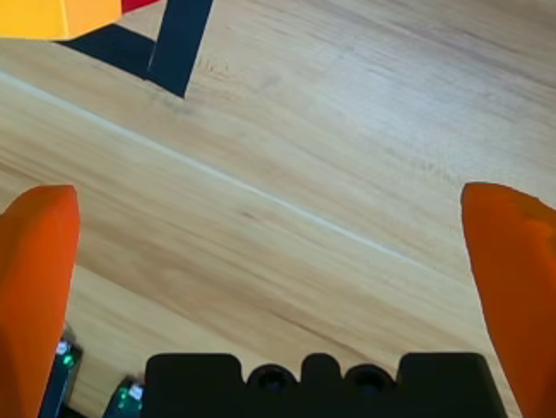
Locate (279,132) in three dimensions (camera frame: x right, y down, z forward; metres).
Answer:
(0.000, -0.034, 0.300)

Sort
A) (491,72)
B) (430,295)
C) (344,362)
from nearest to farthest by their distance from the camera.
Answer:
1. (491,72)
2. (430,295)
3. (344,362)

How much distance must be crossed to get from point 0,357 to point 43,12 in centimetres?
14.9

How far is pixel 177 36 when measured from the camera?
0.960 feet

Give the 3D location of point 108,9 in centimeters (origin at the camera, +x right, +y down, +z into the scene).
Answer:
(-6.2, -7.3, 23.8)

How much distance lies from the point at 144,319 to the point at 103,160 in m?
0.095

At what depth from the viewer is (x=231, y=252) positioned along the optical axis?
337mm

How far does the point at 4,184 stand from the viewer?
35.9 centimetres

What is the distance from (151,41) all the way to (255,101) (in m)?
0.055

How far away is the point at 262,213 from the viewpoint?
0.321m

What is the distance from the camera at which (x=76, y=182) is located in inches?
13.56

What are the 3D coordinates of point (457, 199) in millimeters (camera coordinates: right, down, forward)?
(77, -4, 291)

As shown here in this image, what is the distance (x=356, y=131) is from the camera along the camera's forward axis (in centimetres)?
29.0

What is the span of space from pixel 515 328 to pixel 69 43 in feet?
0.827

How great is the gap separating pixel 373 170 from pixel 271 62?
0.065 meters

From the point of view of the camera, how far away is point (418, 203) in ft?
0.975

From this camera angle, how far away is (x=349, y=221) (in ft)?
1.018

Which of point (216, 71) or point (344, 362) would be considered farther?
point (344, 362)

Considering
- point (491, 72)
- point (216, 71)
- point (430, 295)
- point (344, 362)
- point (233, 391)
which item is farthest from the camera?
point (344, 362)

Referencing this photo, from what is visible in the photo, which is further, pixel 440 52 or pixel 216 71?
pixel 216 71

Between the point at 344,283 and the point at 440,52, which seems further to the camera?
the point at 344,283

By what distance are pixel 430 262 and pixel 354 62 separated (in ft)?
0.320

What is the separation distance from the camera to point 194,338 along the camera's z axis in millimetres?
369
